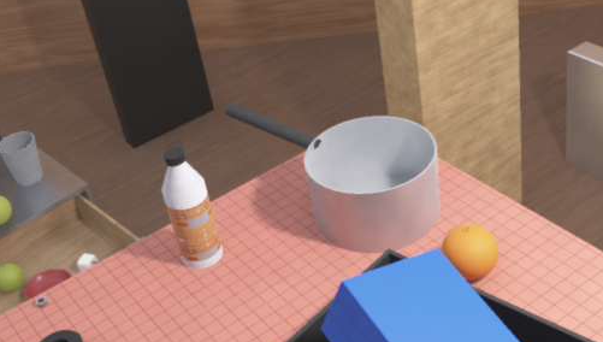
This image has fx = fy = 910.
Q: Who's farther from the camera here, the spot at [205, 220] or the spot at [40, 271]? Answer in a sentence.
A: Depth comparison of the spot at [205, 220] and the spot at [40, 271]: the farther is the spot at [40, 271].
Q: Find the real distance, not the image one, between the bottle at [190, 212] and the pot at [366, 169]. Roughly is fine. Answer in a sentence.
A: From the bottle at [190, 212] to the pot at [366, 169] it is 33 cm.
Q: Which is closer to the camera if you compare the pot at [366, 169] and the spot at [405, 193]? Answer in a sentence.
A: Between the pot at [366, 169] and the spot at [405, 193], the one closer to the camera is the spot at [405, 193].
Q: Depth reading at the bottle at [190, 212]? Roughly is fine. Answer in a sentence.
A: In camera coordinates, the bottle at [190, 212] has a depth of 133 cm.
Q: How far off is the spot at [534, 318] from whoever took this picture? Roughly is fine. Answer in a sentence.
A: The camera sees the spot at [534, 318] at a depth of 110 cm.
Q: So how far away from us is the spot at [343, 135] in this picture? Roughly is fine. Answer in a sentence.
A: The camera sees the spot at [343, 135] at a depth of 145 cm.
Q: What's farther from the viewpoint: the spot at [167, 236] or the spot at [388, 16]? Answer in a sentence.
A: Of the spot at [167, 236] and the spot at [388, 16], the one farther from the camera is the spot at [388, 16].
